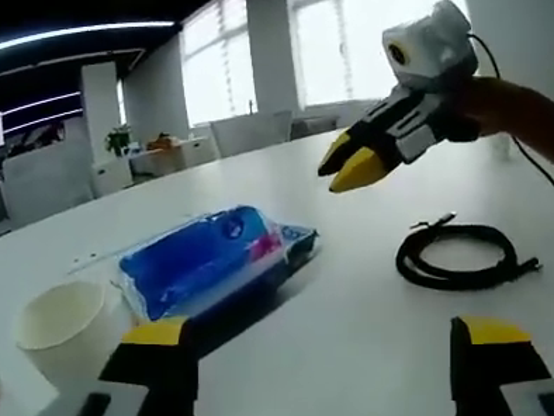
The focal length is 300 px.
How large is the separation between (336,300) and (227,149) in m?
1.38

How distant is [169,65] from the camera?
459.9cm

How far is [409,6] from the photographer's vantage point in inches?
71.74

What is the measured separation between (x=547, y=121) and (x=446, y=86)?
0.11 m

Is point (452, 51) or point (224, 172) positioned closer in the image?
point (452, 51)

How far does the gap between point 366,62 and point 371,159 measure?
249.9 cm

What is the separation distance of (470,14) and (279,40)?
1.93 meters

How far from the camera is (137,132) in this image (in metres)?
6.12

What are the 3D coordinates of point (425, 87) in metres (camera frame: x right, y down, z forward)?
(0.134, -0.111, 0.234)

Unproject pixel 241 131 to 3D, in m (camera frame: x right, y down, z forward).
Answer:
(-0.207, -0.418, 1.616)

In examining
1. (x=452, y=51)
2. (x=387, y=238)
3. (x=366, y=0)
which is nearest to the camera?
(x=452, y=51)

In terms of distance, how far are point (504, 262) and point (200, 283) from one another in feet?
0.86

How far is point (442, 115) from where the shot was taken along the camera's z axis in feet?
0.73

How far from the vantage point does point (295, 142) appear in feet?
4.63

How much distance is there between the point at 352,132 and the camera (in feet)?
0.90

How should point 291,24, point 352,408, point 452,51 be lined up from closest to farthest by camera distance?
point 352,408
point 452,51
point 291,24

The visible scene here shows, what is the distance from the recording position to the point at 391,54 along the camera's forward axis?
23.6cm

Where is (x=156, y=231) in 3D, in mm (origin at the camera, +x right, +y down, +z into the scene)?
(-213, 43, 496)

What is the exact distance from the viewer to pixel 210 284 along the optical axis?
0.729 ft

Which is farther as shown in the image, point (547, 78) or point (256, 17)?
point (256, 17)

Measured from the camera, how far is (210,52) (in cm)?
379.2

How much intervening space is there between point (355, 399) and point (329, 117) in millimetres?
2584

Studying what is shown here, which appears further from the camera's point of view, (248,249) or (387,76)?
(387,76)
